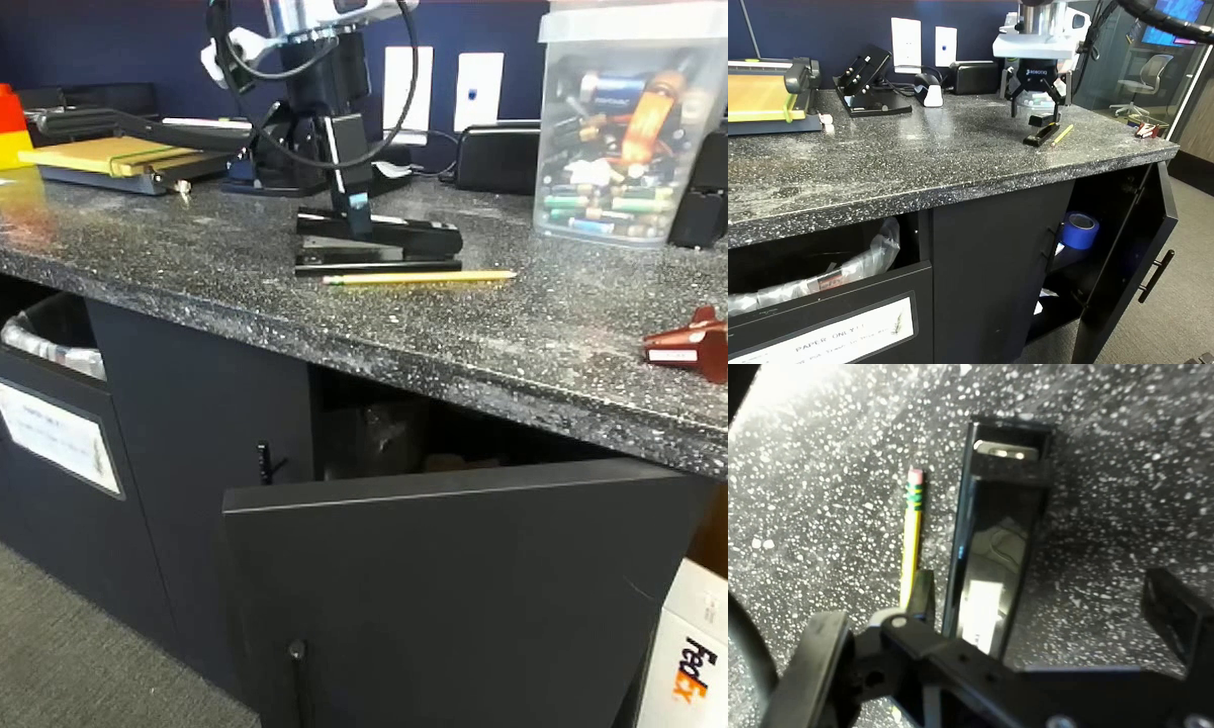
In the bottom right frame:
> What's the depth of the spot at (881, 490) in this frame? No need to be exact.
approx. 0.19 metres
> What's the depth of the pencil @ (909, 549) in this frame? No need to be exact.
approx. 0.19 metres
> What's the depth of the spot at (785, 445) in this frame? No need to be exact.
approx. 0.18 metres
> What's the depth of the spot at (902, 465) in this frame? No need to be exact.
approx. 0.18 metres
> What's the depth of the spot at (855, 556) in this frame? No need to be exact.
approx. 0.21 metres
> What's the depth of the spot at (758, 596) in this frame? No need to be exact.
approx. 0.23 metres
